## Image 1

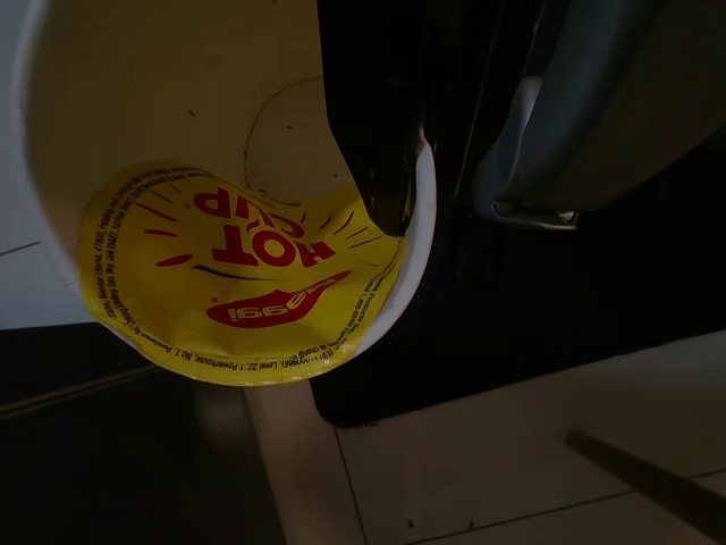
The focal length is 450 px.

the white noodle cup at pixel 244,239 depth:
13.3 centimetres
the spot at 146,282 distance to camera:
10.1 centimetres
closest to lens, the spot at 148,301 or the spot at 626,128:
the spot at 148,301
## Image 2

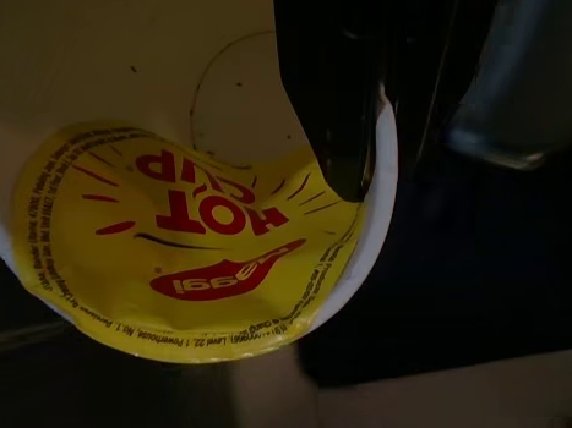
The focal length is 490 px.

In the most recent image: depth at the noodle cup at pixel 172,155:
14.4 centimetres
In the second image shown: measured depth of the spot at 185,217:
13.1 centimetres
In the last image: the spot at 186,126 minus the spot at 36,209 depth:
5.8 centimetres
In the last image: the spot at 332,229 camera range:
12.0 centimetres
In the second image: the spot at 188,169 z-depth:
14.4 centimetres
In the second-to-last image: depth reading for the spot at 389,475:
63.0 centimetres
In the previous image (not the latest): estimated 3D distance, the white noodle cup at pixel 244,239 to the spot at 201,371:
5.5 centimetres
